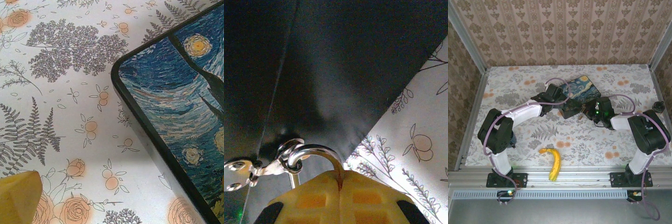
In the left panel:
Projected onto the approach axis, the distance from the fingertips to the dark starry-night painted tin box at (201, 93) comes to 46 millimeters.
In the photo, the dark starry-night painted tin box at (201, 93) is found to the right of the gripper.
